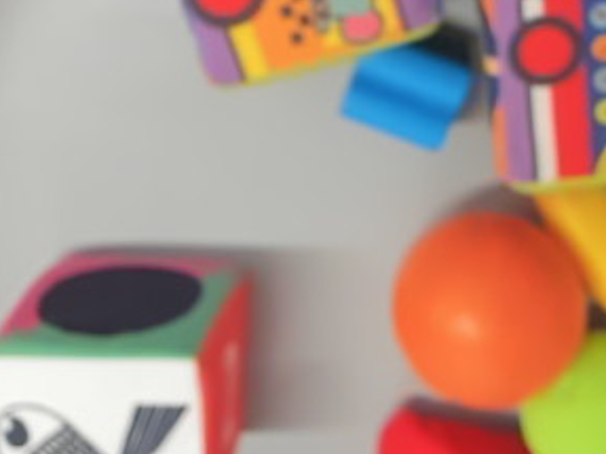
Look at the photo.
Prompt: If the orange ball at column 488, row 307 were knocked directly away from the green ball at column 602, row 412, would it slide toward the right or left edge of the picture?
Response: Left

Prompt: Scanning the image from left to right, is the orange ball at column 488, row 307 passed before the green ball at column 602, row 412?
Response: Yes

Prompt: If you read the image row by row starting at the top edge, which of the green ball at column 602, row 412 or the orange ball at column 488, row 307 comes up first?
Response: The orange ball

